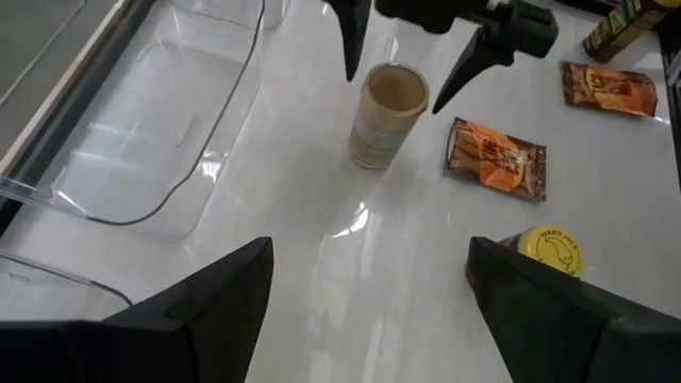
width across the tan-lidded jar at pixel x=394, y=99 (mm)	52
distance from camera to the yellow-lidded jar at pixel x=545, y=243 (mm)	268
